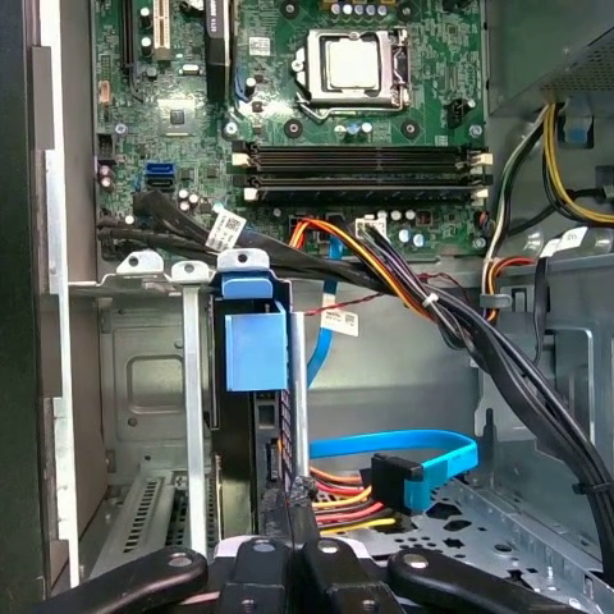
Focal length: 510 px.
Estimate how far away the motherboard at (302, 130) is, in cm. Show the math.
Actual span ≈ 24.2 cm
Endpoints: (96, 130), (484, 130)
Span in pixels = 484 − 96 = 388 px
Distance = focal length × actual span ÷ span in pixels = 510 × 24.2 ÷ 388 = 31.8 cm
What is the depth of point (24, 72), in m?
0.148
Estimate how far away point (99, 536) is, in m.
0.242
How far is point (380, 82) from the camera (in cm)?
31.2
